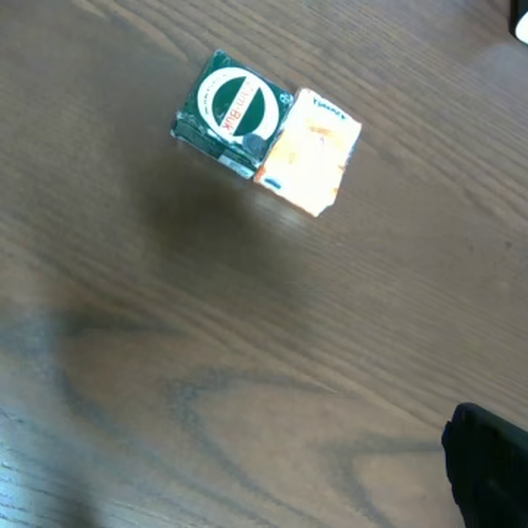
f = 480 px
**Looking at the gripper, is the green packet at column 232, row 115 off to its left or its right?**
My answer: right.

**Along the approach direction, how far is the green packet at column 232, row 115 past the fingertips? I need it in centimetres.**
Approximately 24.6 centimetres.

